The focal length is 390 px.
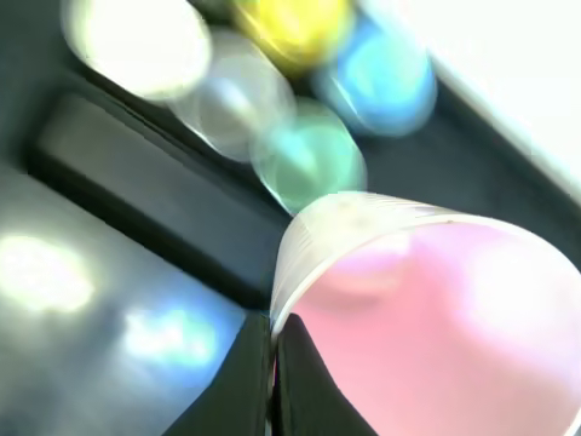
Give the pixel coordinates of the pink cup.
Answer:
(442, 327)

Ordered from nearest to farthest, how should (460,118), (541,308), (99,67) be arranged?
(541,308) < (99,67) < (460,118)

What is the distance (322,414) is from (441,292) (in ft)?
0.361

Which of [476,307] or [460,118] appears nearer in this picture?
[476,307]

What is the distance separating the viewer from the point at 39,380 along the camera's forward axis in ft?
1.064

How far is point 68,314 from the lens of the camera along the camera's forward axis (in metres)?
0.327

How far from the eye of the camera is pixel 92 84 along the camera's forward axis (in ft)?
1.045

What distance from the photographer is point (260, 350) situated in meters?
0.083

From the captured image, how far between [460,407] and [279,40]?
0.316m

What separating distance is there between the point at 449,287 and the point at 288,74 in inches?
10.40

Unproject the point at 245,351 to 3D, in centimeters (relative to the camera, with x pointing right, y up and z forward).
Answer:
(-1.0, -2.8, 8.1)

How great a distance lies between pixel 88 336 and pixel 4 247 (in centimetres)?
10.5

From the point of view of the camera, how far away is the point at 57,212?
31.9 cm

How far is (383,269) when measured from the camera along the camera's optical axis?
177 mm

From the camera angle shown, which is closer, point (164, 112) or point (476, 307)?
point (476, 307)

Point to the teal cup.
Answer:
(310, 164)

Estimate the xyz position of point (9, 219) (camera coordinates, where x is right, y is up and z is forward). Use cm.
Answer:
(-23.8, -0.1, 30.9)

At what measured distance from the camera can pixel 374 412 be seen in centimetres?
13.6

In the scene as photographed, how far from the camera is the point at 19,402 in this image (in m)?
0.321
